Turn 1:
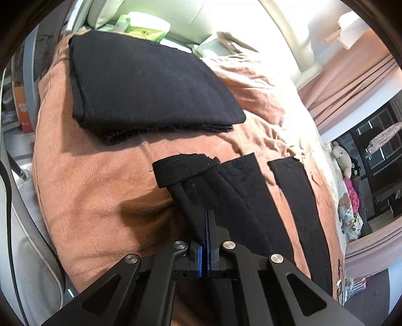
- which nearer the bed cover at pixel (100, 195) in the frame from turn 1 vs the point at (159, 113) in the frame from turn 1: The bed cover at pixel (100, 195) in the frame from turn 1
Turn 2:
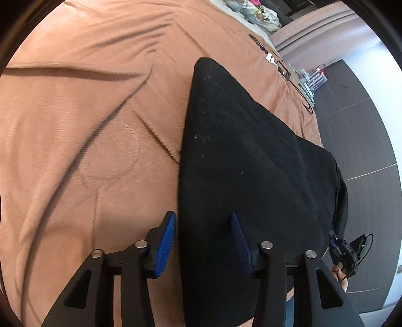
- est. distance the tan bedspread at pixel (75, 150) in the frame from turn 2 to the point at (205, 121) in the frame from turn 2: 4.6 inches
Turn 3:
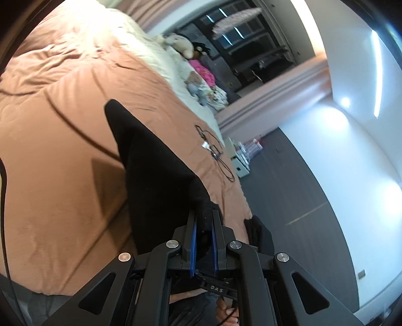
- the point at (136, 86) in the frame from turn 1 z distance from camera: 5.5 inches
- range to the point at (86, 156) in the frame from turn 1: 4.5 inches
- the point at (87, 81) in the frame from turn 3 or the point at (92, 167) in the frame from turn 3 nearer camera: The point at (92, 167) in the frame from turn 3
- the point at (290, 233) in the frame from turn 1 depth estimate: 11.1 inches
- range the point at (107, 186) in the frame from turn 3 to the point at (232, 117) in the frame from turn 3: 72.9 inches
